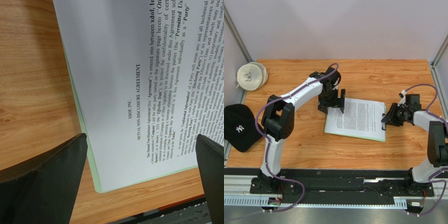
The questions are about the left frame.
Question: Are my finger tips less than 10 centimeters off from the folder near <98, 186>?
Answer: no

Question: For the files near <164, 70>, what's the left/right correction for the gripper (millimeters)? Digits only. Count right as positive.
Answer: 20

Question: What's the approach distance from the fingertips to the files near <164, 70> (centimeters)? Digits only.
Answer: 6.3

